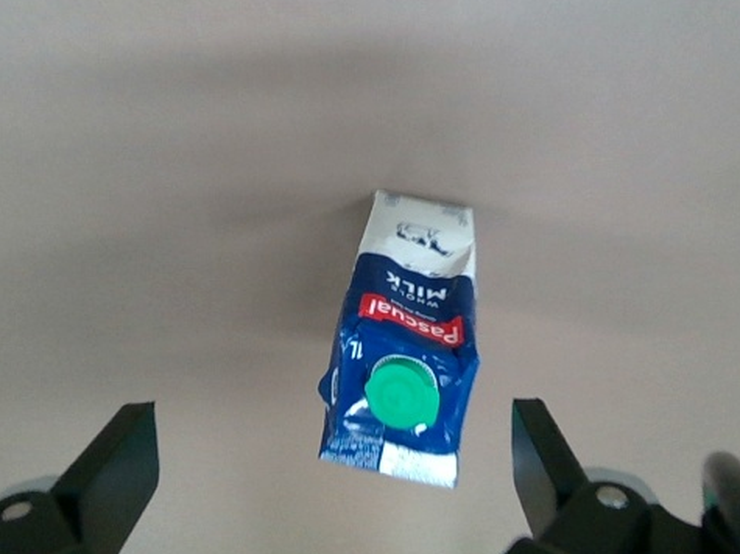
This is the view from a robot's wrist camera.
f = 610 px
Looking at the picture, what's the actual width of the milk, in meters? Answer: 0.074 meters
